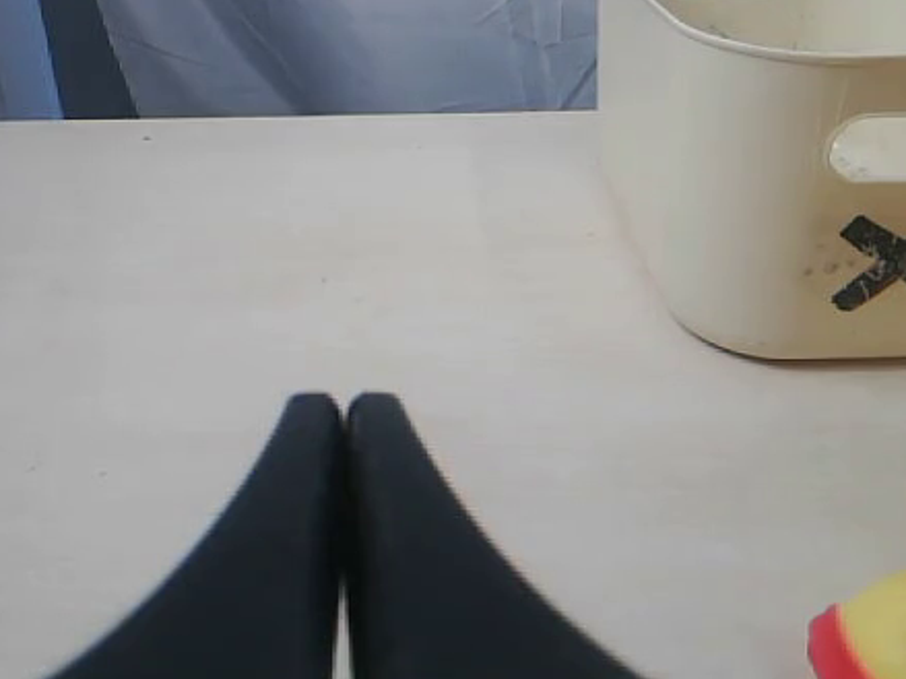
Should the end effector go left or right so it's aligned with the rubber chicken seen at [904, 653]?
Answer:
right
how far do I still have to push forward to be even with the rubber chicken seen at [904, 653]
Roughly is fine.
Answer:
~12 cm
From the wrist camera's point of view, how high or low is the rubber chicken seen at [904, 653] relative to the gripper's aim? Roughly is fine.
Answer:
14 cm down
